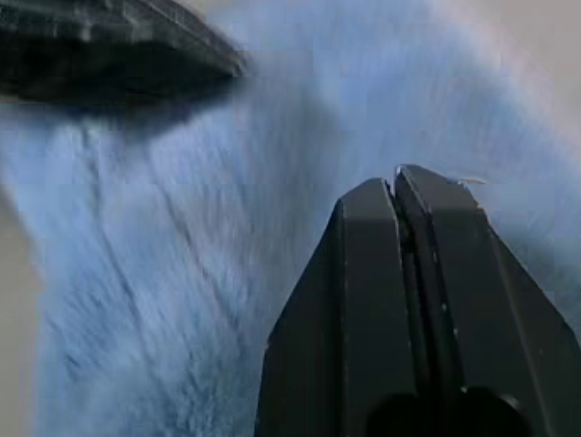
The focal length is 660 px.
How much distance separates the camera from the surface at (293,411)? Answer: Roughly 6.1 centimeters.
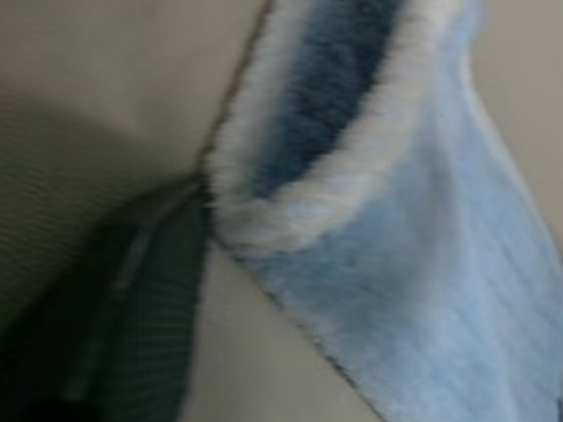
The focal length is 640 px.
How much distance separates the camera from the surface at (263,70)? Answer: Roughly 10.6 centimeters.
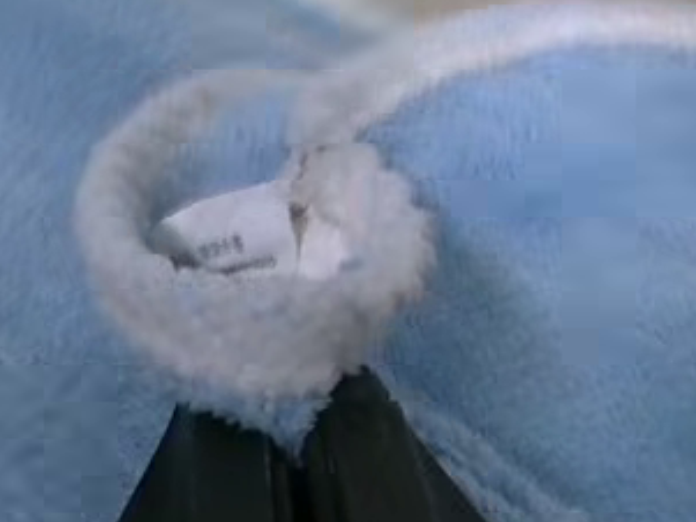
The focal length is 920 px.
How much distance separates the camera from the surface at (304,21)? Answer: Roughly 14.8 centimeters.
